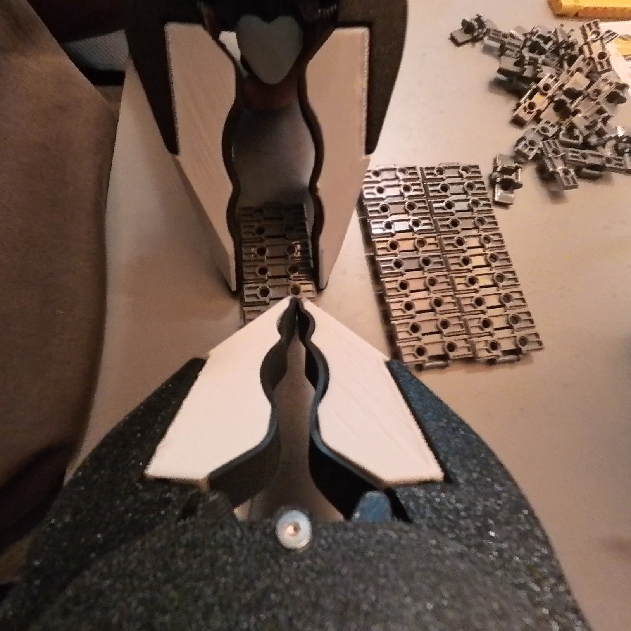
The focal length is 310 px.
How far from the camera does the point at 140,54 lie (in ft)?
0.37

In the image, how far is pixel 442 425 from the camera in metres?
0.07

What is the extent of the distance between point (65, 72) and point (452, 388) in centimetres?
28.3

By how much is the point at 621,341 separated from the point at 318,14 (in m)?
0.22

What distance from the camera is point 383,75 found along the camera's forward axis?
4.95 inches

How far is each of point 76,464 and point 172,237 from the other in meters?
0.12

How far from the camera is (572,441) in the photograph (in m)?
0.16

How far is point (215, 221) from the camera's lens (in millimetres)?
139

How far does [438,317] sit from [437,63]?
0.20 m

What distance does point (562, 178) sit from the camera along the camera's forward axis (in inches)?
8.07

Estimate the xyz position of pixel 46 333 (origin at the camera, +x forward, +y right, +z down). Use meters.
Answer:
(0.132, -0.119, 0.008)

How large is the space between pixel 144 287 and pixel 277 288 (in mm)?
71

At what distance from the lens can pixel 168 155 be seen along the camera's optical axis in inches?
7.53

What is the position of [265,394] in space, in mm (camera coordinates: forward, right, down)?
(83, -14, 22)

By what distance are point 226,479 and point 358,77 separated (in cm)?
14.3

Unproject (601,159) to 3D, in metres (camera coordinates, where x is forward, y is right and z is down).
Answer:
(0.216, 0.182, -0.099)

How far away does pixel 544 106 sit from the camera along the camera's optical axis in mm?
227

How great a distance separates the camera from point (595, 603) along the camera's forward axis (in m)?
0.14
